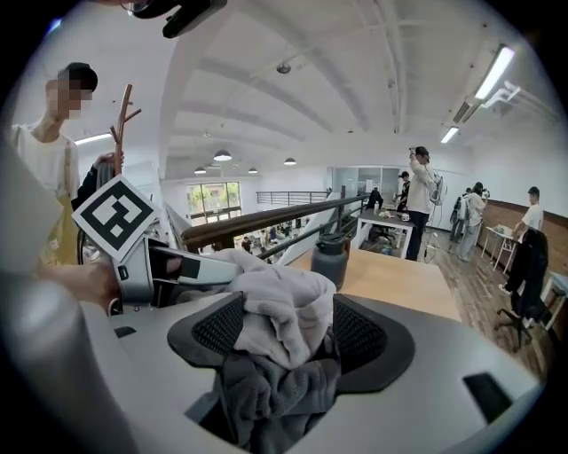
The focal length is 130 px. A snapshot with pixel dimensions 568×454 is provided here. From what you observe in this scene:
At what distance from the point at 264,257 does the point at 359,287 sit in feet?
1.604

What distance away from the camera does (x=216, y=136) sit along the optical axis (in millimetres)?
3304

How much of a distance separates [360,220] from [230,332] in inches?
80.07

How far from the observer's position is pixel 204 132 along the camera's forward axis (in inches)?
116.21

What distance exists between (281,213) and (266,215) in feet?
0.344

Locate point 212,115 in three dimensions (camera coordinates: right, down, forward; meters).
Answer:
(-1.743, -2.720, 2.421)

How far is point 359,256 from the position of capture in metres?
0.725

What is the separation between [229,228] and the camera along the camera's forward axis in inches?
20.73

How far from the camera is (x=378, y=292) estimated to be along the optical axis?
450 millimetres

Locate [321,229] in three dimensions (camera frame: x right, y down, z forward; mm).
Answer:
(325, 3, 1173)

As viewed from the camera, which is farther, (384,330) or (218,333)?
(218,333)

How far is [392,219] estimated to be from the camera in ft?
5.306

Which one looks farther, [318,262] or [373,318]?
[318,262]

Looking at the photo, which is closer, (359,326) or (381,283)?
(359,326)

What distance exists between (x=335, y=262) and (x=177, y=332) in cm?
44.2

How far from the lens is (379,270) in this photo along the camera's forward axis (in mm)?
584

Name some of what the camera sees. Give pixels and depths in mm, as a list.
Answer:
- wooden tabletop (399, 279): 488 mm

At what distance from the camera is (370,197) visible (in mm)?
2646
